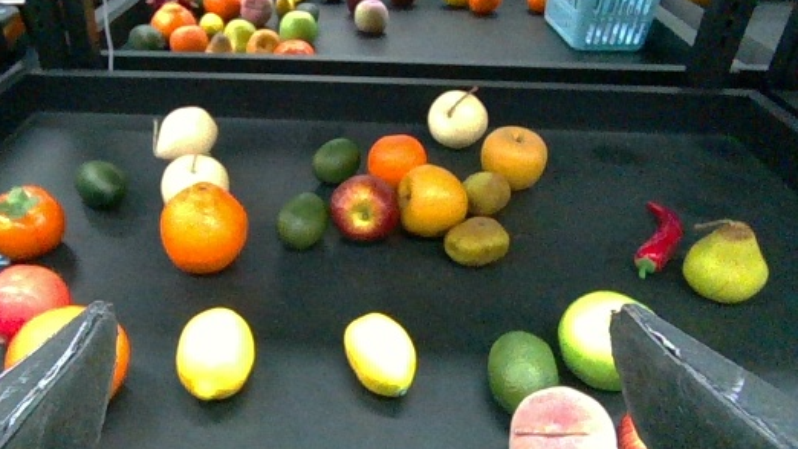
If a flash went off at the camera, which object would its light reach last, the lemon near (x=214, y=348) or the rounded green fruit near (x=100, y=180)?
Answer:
the rounded green fruit
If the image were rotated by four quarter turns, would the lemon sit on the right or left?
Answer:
left
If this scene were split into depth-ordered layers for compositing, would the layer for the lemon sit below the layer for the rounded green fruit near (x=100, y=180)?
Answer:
no
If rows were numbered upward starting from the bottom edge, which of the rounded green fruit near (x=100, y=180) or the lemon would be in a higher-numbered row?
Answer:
the rounded green fruit
